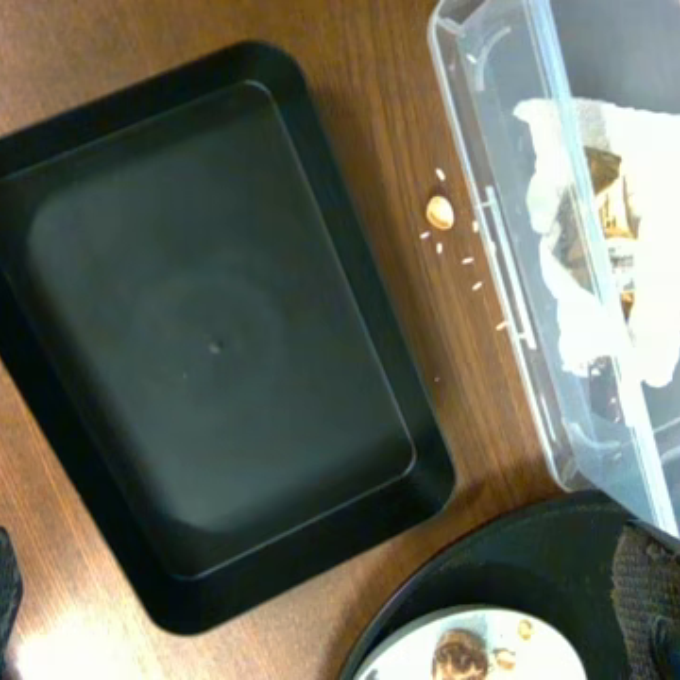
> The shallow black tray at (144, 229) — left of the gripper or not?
Yes.
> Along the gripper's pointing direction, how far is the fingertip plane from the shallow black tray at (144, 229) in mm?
251 mm.
